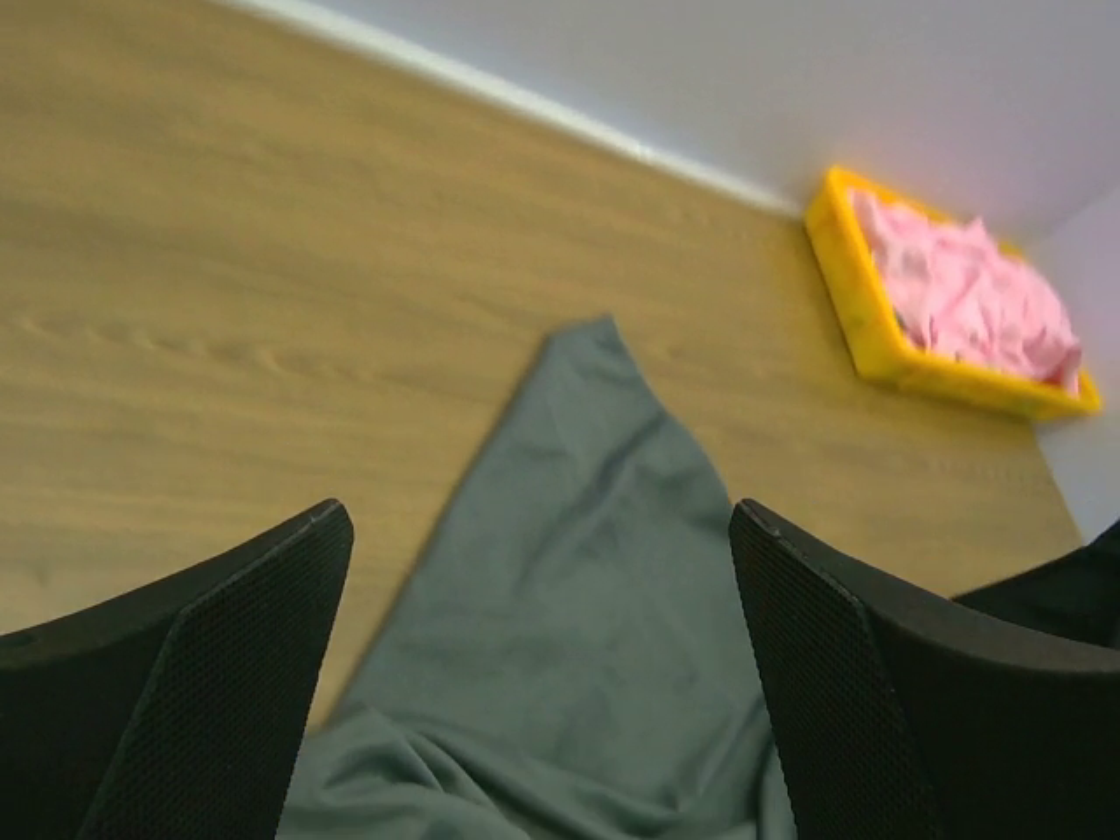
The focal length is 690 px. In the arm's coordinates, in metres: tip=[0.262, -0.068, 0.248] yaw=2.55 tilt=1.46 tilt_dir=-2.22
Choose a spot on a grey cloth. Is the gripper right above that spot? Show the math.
Grey cloth: at (557, 678)
Spot straight below the gripper: (320, 701)
Gap right in the picture ≈ 0.127 m
Gap up in the picture ≈ 0.024 m
Picture right, in the arm's axes = (cos(yaw), sin(yaw)) = (cos(2.55), sin(2.55)) = (-0.830, 0.558)
Picture up, in the arm's axes = (-sin(yaw), cos(yaw)) = (-0.558, -0.830)
Move = gap right · picture right + gap up · picture up = 0.127 · (-0.830, 0.558) + 0.024 · (-0.558, -0.830) = (-0.119, 0.051) m
New position = tip + move = (0.262, -0.068) + (-0.119, 0.051) = (0.143, -0.017) m
Distance to move = √((-0.119)² + 0.051²) = 0.129 m
Lined up (within 0.02 m)? 0.129 ≥ 0.02, so no
